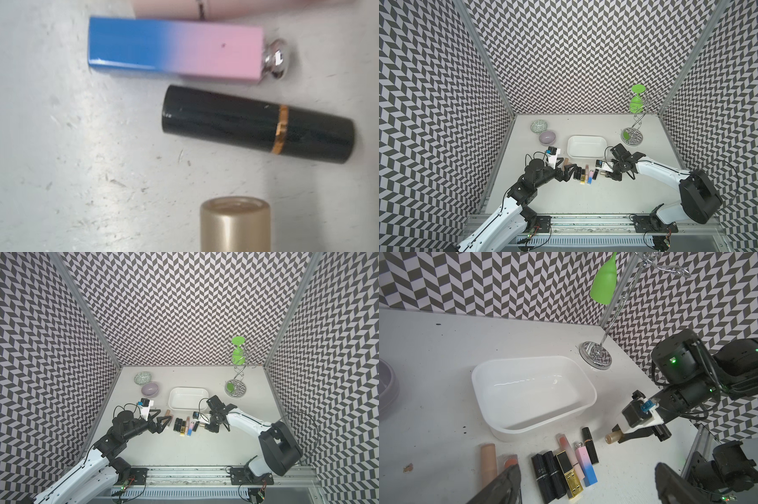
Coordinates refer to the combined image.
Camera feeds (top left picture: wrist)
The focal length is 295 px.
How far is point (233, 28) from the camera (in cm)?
11.9
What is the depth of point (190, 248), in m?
0.138
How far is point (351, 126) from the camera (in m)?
0.126
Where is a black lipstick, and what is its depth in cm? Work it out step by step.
Position in the image: (257, 125)
Opposite edges: (163, 107), (355, 143)
Size in the image = sqrt((355 - 163)**2 + (143 - 107)**2) = 195 px
Physical size ~ 8.1 cm
Distance from the camera = focal length * physical size / size in the image = 295 * 8.1 / 195 = 12.3 cm
